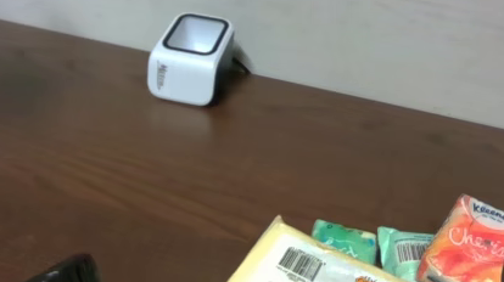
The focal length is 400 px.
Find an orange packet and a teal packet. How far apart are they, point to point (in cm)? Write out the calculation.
Orange packet: pixel (460, 268), depth ≈ 24.1 cm
Teal packet: pixel (347, 240), depth ≈ 30.0 cm
Offset across the image ≈ 6.2 cm
Depth offset = 30.0 − 24.1 = 5.9 cm
Straight-line distance = √(offset across the image² + depth offset²) = √(6.2² + 5.9²) = 8.6 cm
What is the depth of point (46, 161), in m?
0.381
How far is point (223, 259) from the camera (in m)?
0.307
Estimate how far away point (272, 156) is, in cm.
43.8
